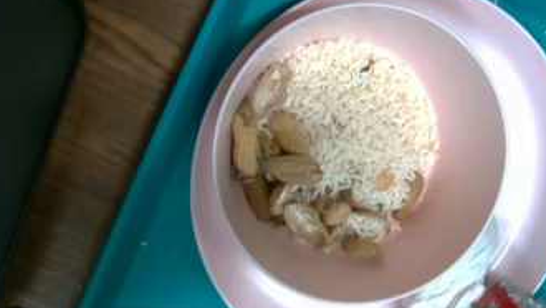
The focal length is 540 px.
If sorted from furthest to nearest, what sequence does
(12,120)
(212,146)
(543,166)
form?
(543,166), (12,120), (212,146)

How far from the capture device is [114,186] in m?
0.25

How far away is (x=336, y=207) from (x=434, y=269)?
0.158 ft

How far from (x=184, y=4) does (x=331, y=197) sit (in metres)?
0.11

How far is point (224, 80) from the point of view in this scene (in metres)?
0.22

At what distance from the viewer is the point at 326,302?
0.702 ft

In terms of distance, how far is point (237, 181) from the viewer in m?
0.23

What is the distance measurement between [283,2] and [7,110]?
13.0cm

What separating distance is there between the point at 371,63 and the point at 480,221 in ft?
0.27

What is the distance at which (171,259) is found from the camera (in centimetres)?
25.8

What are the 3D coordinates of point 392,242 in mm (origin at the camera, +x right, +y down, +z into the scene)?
(56, 41, 248)

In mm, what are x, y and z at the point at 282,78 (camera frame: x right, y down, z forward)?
(4, -32, 229)

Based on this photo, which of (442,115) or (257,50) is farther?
(442,115)

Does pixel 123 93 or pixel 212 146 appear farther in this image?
pixel 123 93

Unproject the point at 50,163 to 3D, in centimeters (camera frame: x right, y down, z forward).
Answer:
(-10.0, 0.4, 24.6)

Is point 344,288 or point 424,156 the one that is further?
point 424,156

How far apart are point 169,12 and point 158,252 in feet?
0.36

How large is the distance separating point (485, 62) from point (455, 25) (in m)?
0.03

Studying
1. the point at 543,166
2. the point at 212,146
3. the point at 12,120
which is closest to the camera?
the point at 212,146

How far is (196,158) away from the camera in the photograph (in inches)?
8.81

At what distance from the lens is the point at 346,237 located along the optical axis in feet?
0.80

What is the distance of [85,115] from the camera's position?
0.24 m

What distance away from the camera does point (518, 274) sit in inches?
10.53
